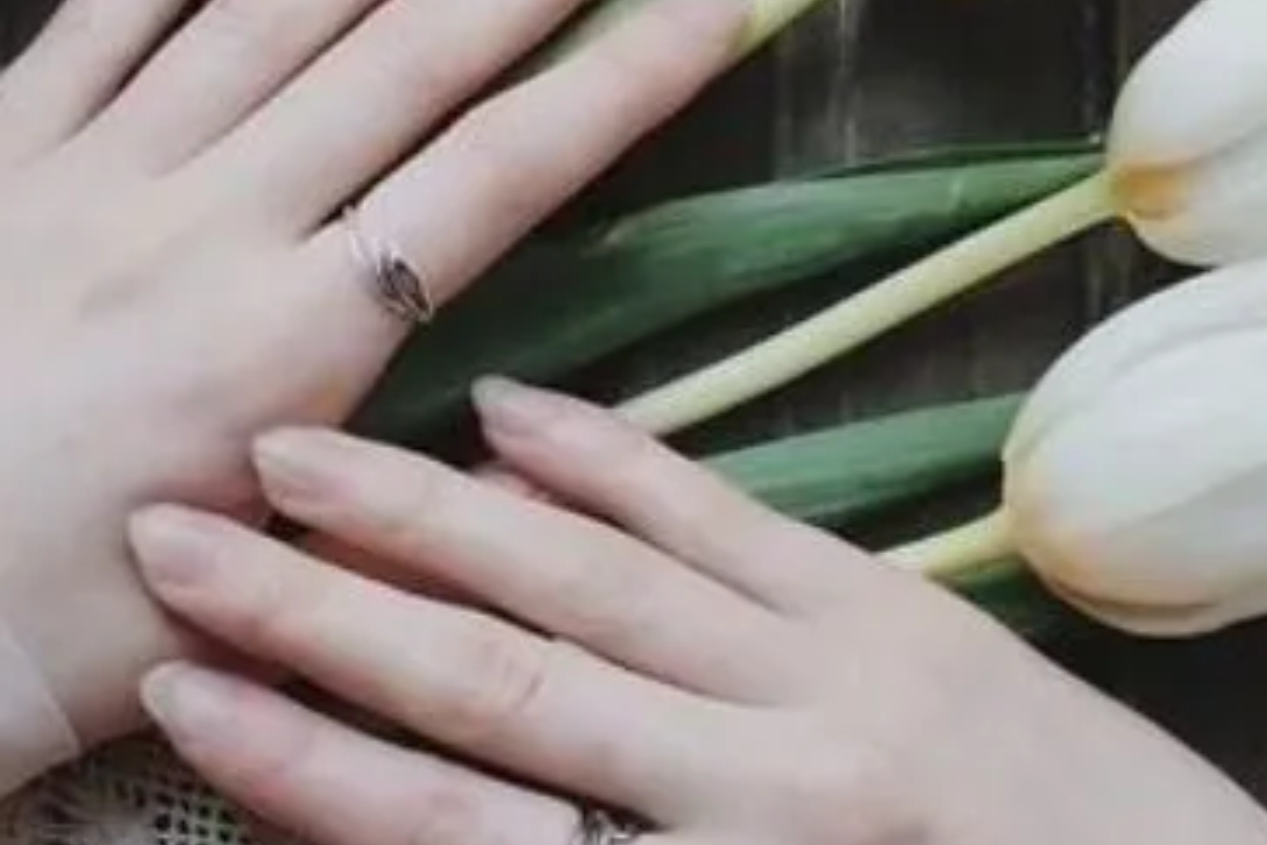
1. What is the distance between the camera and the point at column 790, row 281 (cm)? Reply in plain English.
The distance between the lens and the point at column 790, row 281 is 86.5cm.
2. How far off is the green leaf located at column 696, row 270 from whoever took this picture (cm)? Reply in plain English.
In camera coordinates, the green leaf located at column 696, row 270 has a depth of 86.1cm.
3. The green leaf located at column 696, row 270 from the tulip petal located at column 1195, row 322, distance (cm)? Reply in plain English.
From the green leaf located at column 696, row 270 to the tulip petal located at column 1195, row 322 it is 6.8cm.
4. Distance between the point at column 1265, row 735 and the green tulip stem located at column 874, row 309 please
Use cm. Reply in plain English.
The actual distance between the point at column 1265, row 735 and the green tulip stem located at column 874, row 309 is close to 7.7cm.
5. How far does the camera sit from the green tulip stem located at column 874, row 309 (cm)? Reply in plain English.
From where the picture was taken, the green tulip stem located at column 874, row 309 is about 85.4cm away.
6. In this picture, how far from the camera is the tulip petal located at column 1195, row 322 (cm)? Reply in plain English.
The distance from the camera to the tulip petal located at column 1195, row 322 is 83.1cm.
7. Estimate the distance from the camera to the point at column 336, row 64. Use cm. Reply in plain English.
The camera depth at the point at column 336, row 64 is 84.5cm.
